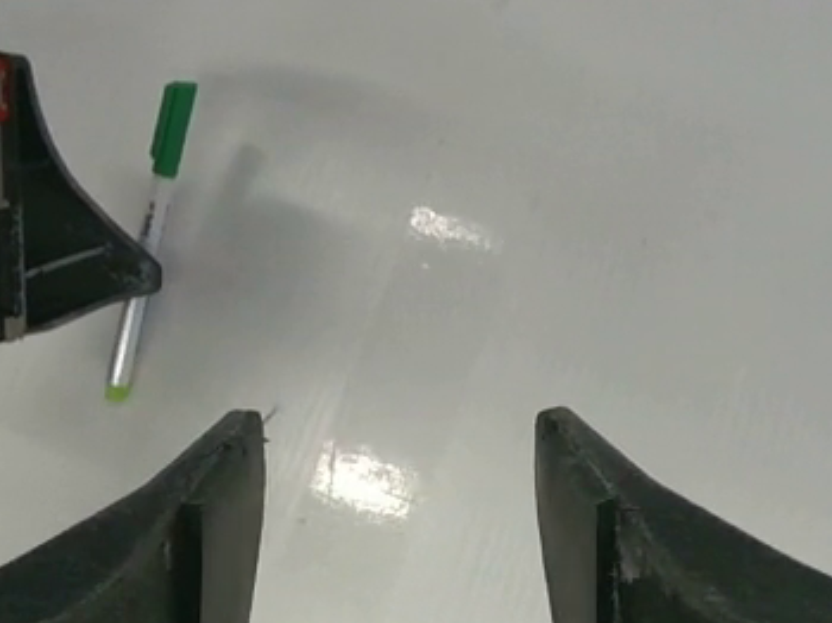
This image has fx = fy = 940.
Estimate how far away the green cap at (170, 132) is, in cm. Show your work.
Real size ≈ 4.1 cm
Opposite edges: (159, 177), (183, 82)
Apparent size = √((183 - 159)² + (177 - 82)²) = 98 px
Distance from the camera = focal length × real size / apparent size = 940 × 4.1 / 98 = 39.3 cm
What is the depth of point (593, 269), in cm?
37.7
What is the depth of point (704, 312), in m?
0.36
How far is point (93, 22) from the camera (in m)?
0.46
